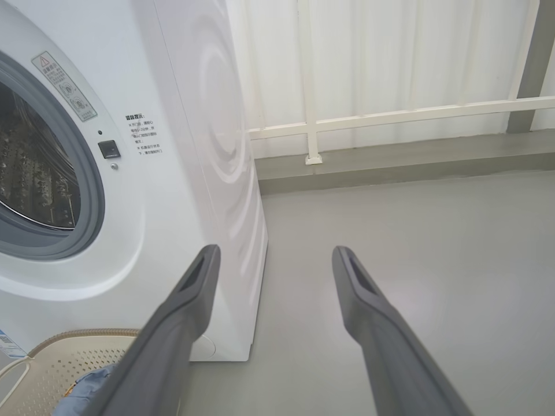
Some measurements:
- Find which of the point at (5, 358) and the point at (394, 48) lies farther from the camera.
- the point at (394, 48)
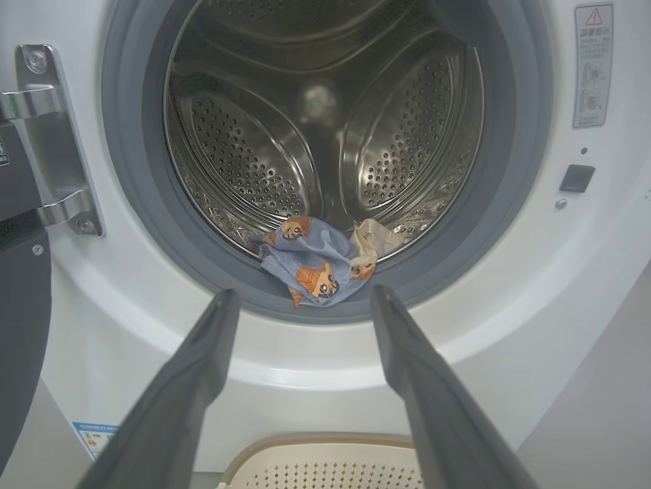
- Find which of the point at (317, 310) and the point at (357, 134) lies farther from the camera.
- the point at (357, 134)
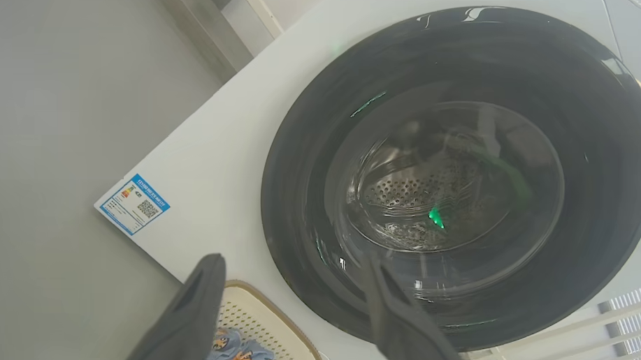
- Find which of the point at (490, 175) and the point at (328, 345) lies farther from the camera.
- the point at (328, 345)
